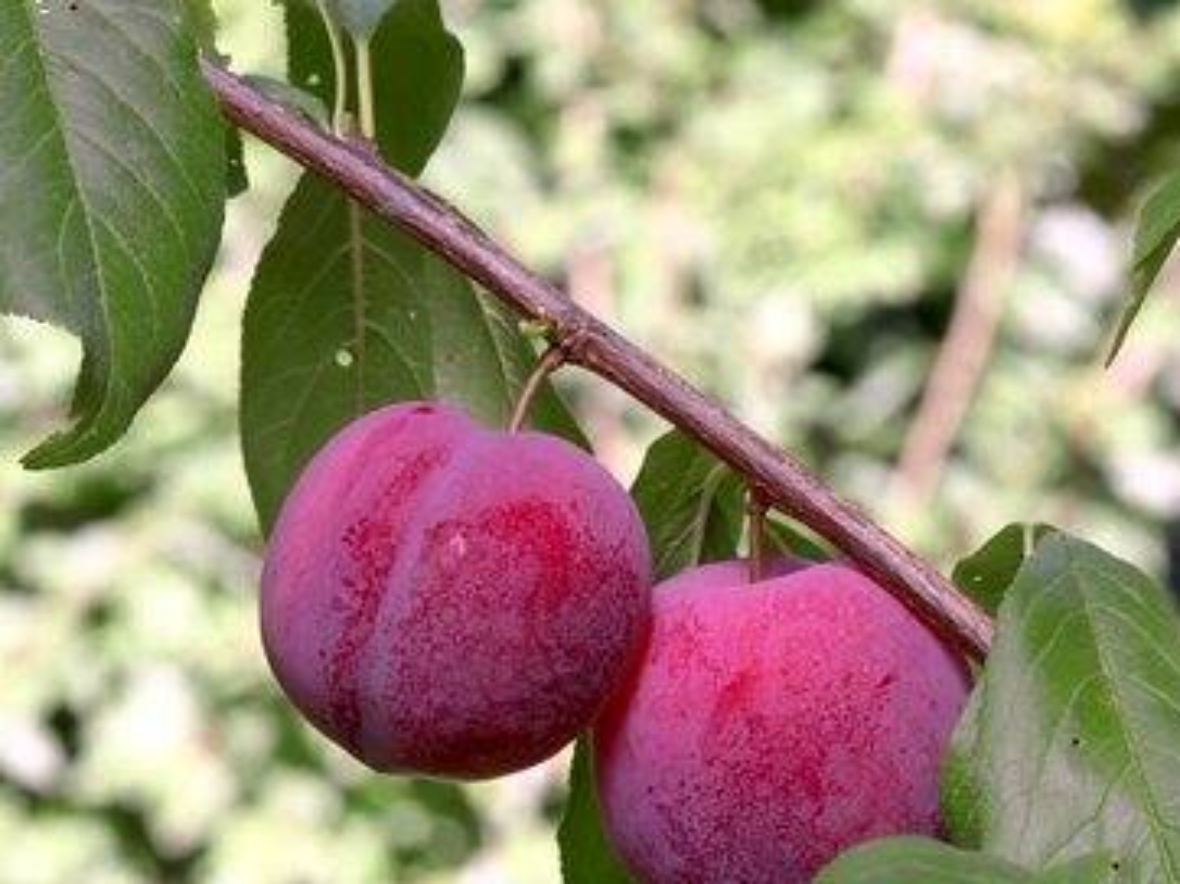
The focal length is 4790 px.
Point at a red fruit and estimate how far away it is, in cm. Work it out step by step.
Location: (451, 592)
Edges: (262, 588), (647, 595)
Span in the image = √((647 - 262)² + (595 - 588)²) = 385 px
Physical span ≈ 5.0 cm
Distance from the camera = focal length · physical span / span in the image = 4790 · 5.0 / 385 = 62.2 cm
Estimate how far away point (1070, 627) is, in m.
0.60
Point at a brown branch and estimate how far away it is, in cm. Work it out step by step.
Location: (607, 353)
Edges: (203, 60), (986, 634)
Span in the image = √((986 - 203)² + (634 - 60)²) = 971 px
Physical span ≈ 12.6 cm
Distance from the camera = focal length · physical span / span in the image = 4790 · 12.6 / 971 = 62.2 cm
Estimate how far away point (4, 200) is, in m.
0.58
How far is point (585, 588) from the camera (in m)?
0.62
